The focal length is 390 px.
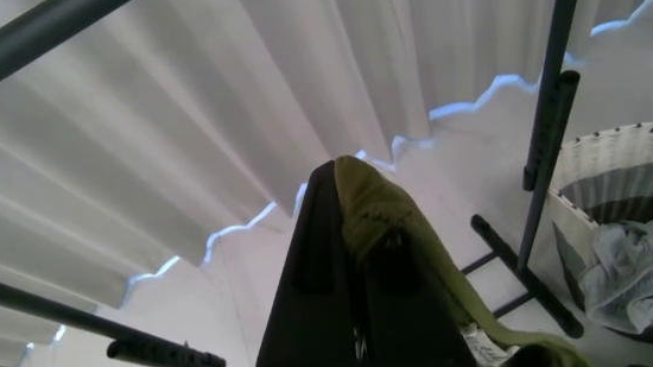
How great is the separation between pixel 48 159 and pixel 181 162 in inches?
13.83

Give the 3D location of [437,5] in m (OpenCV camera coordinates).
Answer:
(0.317, -0.509, 1.104)

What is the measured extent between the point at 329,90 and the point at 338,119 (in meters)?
0.132

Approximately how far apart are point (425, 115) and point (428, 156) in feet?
0.504

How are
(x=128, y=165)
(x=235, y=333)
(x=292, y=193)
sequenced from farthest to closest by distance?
(x=292, y=193) → (x=235, y=333) → (x=128, y=165)

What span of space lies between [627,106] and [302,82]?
1.062m

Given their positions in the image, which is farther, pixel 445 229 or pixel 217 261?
pixel 217 261

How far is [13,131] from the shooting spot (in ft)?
2.882

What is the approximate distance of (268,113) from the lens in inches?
46.59

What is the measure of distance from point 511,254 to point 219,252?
101.8 cm

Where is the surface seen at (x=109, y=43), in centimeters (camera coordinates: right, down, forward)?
(-49.8, -32.3, 85.3)

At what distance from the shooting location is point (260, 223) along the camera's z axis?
1491 mm

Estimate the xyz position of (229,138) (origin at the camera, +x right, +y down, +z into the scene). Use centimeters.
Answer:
(-29.2, -13.6, 114.8)

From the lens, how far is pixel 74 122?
3.158ft

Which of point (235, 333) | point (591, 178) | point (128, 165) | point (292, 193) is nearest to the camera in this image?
point (591, 178)

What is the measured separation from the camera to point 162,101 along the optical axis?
39.83 inches

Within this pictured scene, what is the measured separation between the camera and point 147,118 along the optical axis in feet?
3.362

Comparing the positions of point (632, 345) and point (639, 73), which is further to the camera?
point (639, 73)

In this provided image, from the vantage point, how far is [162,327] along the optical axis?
54.45 inches

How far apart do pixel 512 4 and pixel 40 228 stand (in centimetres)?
163.8

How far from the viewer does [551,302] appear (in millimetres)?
1029

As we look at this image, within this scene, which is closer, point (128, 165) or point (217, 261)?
point (128, 165)

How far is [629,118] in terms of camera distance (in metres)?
1.258
